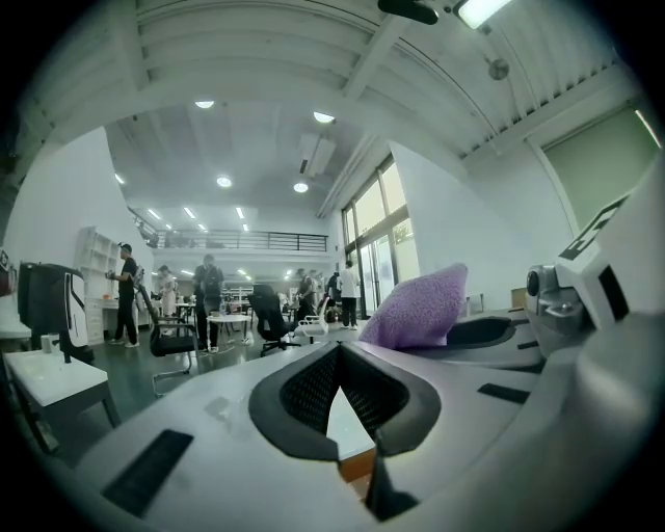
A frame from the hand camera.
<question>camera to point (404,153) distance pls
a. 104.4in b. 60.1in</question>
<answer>a</answer>
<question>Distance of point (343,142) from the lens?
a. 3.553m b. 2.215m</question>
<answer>a</answer>
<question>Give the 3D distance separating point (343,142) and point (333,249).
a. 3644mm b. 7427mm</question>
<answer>a</answer>
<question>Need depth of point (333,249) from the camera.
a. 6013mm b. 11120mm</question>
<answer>a</answer>
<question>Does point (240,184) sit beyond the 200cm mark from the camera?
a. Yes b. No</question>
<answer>a</answer>
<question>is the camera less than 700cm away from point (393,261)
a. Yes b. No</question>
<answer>a</answer>
